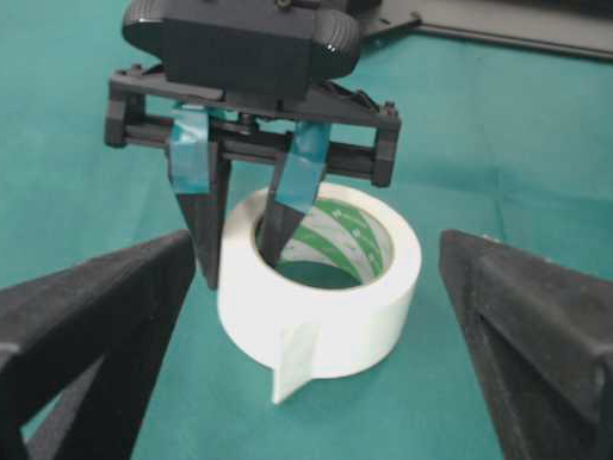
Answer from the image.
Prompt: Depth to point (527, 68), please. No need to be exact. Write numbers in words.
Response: seventy-one centimetres

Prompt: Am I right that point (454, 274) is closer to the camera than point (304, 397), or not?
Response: yes

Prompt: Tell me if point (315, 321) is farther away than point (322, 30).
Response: yes

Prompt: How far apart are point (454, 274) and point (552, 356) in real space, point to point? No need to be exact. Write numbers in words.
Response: five centimetres

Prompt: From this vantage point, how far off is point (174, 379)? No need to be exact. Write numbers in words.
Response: thirty-nine centimetres

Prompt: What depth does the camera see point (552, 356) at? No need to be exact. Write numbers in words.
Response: ten centimetres

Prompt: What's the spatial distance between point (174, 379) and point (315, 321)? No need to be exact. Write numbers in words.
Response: nine centimetres

